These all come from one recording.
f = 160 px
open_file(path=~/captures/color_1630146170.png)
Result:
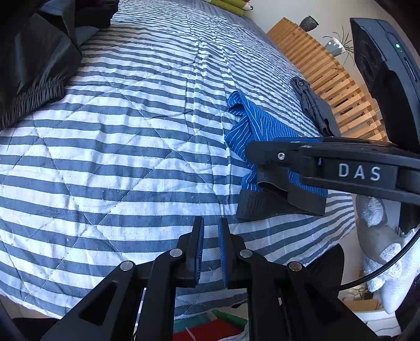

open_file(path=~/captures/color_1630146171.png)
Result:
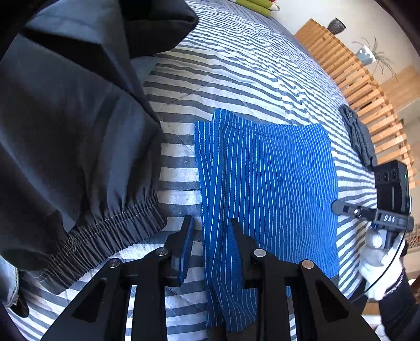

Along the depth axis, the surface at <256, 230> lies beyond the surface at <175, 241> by 2.0 in.
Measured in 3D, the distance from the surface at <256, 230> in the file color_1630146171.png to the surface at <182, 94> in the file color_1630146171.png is 6.0 in.
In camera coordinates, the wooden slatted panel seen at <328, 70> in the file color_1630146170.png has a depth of 20.4 in.
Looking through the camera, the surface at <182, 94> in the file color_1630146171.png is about 5.8 in away.
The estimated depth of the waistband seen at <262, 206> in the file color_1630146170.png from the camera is 6.3 in.
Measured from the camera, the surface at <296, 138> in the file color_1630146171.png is 7.6 in away.
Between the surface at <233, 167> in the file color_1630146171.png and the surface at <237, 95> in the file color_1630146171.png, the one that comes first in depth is the surface at <233, 167> in the file color_1630146171.png.
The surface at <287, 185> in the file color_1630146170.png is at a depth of 5.6 in.
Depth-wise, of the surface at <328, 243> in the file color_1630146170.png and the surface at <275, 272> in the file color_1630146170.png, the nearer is the surface at <275, 272> in the file color_1630146170.png.
